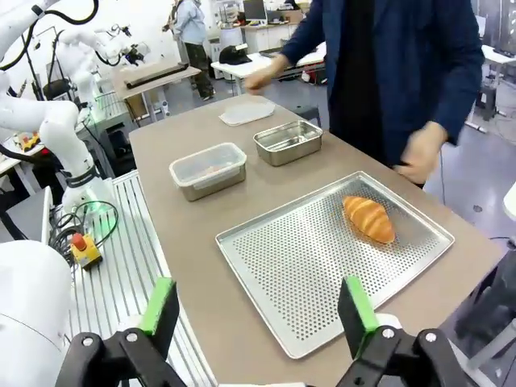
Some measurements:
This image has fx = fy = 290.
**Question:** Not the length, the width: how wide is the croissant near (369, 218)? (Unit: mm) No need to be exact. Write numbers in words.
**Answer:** Seventy-two millimetres.

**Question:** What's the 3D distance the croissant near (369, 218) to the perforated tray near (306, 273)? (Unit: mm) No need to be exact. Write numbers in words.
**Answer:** One hundred sixty-five millimetres.

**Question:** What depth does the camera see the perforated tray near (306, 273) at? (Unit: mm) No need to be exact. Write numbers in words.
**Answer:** Five hundred fifteen millimetres.

